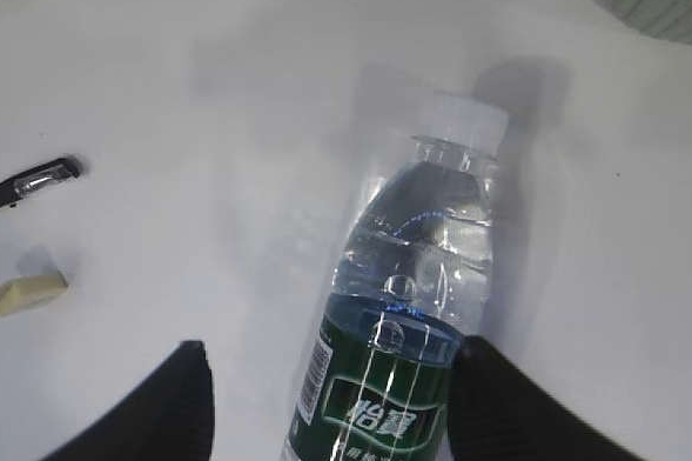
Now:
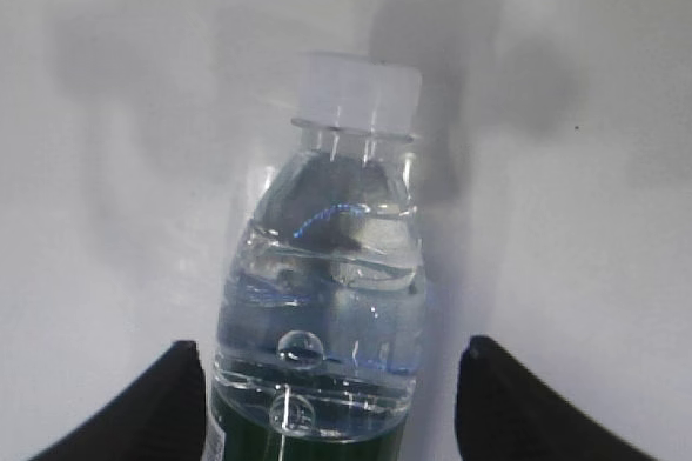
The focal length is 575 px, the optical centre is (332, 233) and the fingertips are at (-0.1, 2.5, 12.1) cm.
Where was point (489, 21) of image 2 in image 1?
[560, 90]
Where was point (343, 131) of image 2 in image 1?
[450, 144]
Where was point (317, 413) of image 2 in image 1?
[405, 337]
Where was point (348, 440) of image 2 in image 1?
[424, 363]
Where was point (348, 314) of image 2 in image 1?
[434, 280]
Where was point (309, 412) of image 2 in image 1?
[400, 335]
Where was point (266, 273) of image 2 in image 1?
[380, 235]
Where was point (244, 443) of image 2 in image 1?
[348, 357]
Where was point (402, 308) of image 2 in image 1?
[473, 282]
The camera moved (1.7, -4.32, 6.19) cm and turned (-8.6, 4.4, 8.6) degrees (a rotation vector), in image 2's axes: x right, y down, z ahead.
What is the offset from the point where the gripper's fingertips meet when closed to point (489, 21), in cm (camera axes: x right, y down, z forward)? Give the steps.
Match in image 1: (560, 90)
Lens distortion: small
With the camera's turn undone = (560, 90) rotated by (8.6, -4.4, -8.6) degrees = (490, -31)
Disparity in y = -31 - 21 = -52 px
Pixels from centre = -31 - 233 = -264 px
Depth = (focal length × move down - pixels from centre × move ahead) / disparity = (575 × (-4.32) - (-264) × 6.19) / (-52) = (-2484 - (-1634.16)) / (-52) = -849.84 / (-52) = 16.3 cm
Right of the camera = (x - centre x) × depth / focal length = (489 - 332) × 16.3 / 575 = 4.5 cm
Down from the camera = (y - centre y) × depth / focal length = (21 - 233) × 16.3 / 575 = -6.0 cm
From the fingertips = (right, down, depth) - fingertips = (4.5, -6.0, 16.3) - (-0.1, 2.5, 12.1) = (4.6, -8.5, 4.2) cm
Would the fingertips close on that exact spot? no
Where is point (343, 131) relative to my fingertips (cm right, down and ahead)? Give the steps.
Match in image 1: (450, 144)
Lens distortion: small
With the camera's turn undone = (450, 144) rotated by (8.6, -4.4, -8.6) degrees = (387, 41)
Disparity in y = 41 - 131 = -90 px
Pixels from centre = 41 - 233 = -192 px
Depth = (focal length × move down - pixels from centre × move ahead) / disparity = (575 × (-4.32) - (-192) × 6.19) / (-90) = (-2484 - (-1188.48)) / (-90) = -1295.52 / (-90) = 14.4 cm
Right of the camera = (x - centre x) × depth / focal length = (343 - 332) × 14.4 / 575 = 0.3 cm
Down from the camera = (y - centre y) × depth / focal length = (131 - 233) × 14.4 / 575 = -2.6 cm
From the fingertips = (right, down, depth) - fingertips = (0.3, -2.6, 14.4) - (-0.1, 2.5, 12.1) = (0.4, -5.1, 2.3) cm
Would the fingertips close on that exact spot? no
